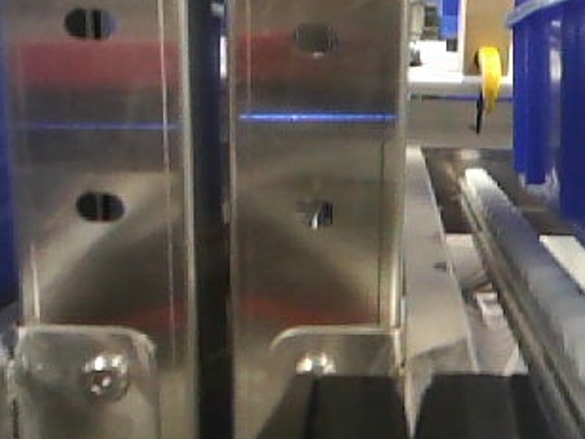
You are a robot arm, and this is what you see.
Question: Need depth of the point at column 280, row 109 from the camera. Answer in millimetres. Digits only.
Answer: 262

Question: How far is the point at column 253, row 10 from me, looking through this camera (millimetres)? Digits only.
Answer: 241

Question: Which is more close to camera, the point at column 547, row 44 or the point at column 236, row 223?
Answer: point at column 236, row 223

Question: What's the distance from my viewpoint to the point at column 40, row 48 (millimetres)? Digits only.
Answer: 261

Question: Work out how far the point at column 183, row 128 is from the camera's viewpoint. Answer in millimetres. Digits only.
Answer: 266

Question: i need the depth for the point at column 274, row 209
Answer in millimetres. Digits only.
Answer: 268

